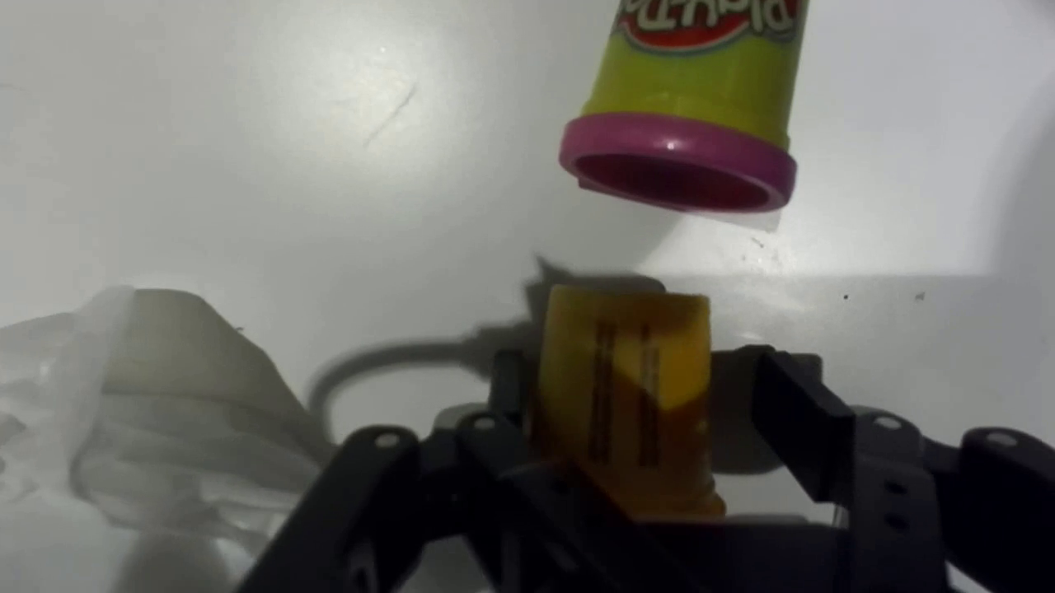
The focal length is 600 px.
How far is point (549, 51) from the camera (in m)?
0.155
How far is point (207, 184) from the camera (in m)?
0.163
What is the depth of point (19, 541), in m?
0.110
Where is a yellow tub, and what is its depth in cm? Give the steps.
Location: (618, 382)
Opposite edges: (536, 402), (707, 402)
Size in pixels = 707 − 536 = 171 px
Actual size ≈ 4.0 cm
Depth = focal length × actual size / size in pixels = 600 × 4.0 / 171 = 14.0 cm
